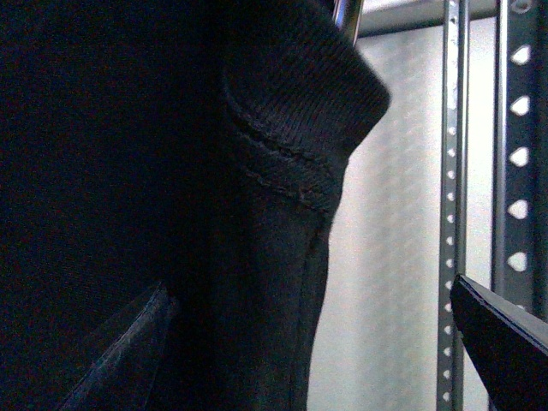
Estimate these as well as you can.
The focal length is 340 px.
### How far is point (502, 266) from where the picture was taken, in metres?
It's about 0.349 m away.

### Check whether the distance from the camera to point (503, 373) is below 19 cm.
Yes

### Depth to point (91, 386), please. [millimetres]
Approximately 65 mm.

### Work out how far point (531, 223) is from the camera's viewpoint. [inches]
13.4 in or so.

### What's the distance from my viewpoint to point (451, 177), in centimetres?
Looks like 80.7 cm.

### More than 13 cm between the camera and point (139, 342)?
No

